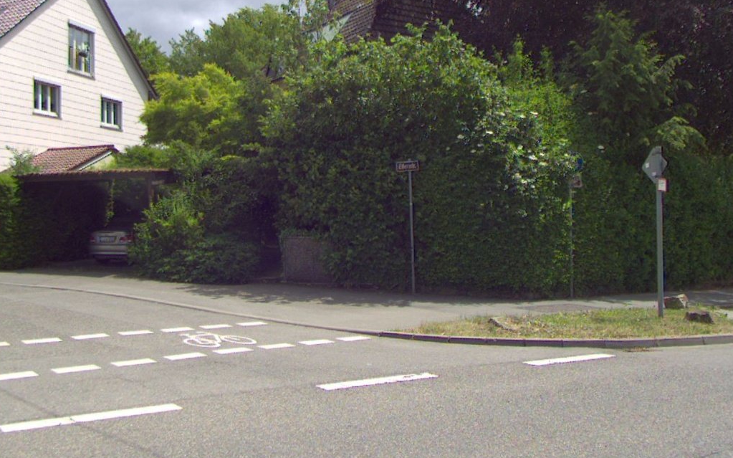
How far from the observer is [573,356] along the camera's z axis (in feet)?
28.9

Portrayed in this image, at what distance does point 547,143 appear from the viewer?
1600cm

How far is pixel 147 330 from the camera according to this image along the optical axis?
31.7 ft

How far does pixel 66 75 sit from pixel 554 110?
66.0ft

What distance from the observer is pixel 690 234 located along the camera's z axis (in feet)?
61.2

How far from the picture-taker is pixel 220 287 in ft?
48.4

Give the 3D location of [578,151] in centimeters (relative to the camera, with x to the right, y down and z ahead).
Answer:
(464, -166, 1644)

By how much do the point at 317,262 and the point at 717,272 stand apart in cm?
1061

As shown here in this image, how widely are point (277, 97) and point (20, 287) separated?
28.0 ft

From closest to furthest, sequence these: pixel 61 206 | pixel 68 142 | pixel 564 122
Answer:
pixel 564 122 → pixel 61 206 → pixel 68 142

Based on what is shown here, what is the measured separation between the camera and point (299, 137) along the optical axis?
54.7ft

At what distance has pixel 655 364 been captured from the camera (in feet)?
27.5

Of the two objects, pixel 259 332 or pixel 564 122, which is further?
pixel 564 122

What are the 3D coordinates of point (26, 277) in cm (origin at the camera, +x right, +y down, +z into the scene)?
(-806, 111, 1588)

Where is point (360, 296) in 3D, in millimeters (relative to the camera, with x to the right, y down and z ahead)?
(-146, 1279, 14105)

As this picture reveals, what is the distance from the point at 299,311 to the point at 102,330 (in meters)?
3.49

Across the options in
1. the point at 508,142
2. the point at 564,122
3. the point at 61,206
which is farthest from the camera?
the point at 61,206

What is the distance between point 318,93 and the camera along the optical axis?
55.8 feet

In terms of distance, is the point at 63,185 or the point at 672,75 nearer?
the point at 672,75

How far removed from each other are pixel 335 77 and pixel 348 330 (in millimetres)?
7884

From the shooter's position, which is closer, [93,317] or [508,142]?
[93,317]

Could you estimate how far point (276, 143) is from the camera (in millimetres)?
17109

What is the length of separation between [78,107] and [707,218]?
2319 cm
